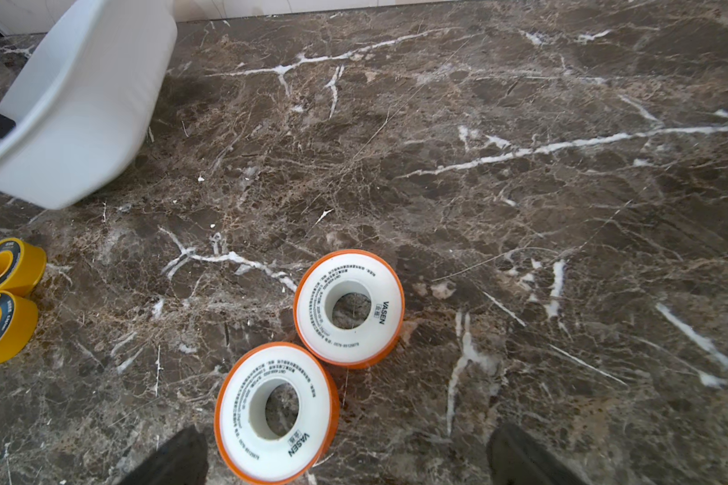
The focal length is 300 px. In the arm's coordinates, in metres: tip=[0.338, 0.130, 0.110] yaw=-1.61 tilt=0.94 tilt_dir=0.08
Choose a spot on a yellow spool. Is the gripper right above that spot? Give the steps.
Yellow spool: at (10, 267)
Where the gripper would land: (377, 437)
Gap right in the picture ≈ -0.321 m
Gap up in the picture ≈ 0.124 m
Picture right, in the arm's axes = (cos(yaw), sin(yaw)) = (cos(-1.61), sin(-1.61)) = (-0.039, -0.999)
Picture up, in the arm's axes = (-sin(yaw), cos(yaw)) = (0.999, -0.039)
Move = gap right · picture right + gap up · picture up = -0.321 · (-0.039, -0.999) + 0.124 · (0.999, -0.039) = (0.136, 0.316) m
Target = tip + move = (0.338, 0.130) + (0.136, 0.316) = (0.474, 0.446) m
Length of the move = √(0.136² + 0.316²) = 0.344 m
Lined up (within 0.02 m)? 0.344 ≥ 0.02, so no
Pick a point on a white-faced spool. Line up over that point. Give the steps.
White-faced spool: at (350, 271)
Where the gripper would land: (377, 437)
Gap right in the picture ≈ -0.012 m
Gap up in the picture ≈ 0.093 m
Picture right, in the arm's axes = (cos(yaw), sin(yaw)) = (cos(-1.61), sin(-1.61)) = (-0.039, -0.999)
Picture up, in the arm's axes = (-sin(yaw), cos(yaw)) = (0.999, -0.039)
Move = gap right · picture right + gap up · picture up = -0.012 · (-0.039, -0.999) + 0.093 · (0.999, -0.039) = (0.093, 0.008) m
Target = tip + move = (0.338, 0.130) + (0.093, 0.008) = (0.431, 0.138) m
Length of the move = √(0.093² + 0.008²) = 0.093 m
Lined up already (within 0.02 m)? 0.093 ≥ 0.02, so no
